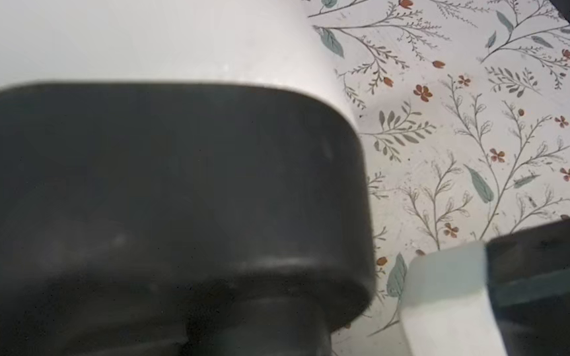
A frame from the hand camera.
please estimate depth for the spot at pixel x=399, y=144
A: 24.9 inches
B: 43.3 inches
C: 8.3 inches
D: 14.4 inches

D

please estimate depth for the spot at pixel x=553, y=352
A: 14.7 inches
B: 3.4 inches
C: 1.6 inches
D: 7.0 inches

B

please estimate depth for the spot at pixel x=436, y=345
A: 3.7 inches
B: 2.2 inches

A

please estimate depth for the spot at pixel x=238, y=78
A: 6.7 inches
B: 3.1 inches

B

